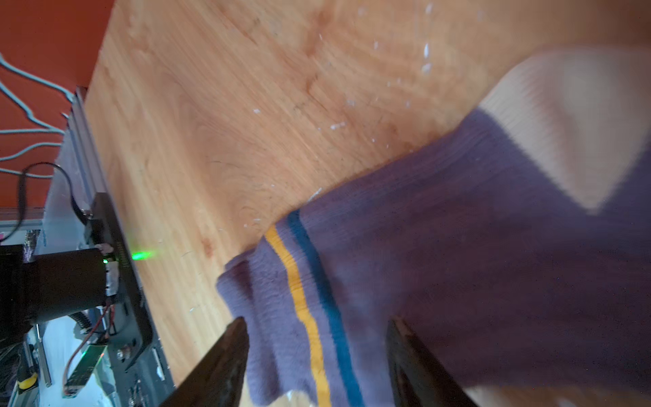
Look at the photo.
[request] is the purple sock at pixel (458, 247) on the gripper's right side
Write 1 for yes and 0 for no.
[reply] 1
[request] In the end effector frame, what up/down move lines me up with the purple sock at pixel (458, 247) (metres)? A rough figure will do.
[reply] up by 0.03
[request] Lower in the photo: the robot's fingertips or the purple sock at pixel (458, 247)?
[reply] the robot's fingertips
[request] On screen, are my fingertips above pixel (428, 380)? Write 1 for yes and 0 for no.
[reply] 1
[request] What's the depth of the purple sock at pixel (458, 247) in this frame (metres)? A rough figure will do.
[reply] 0.09
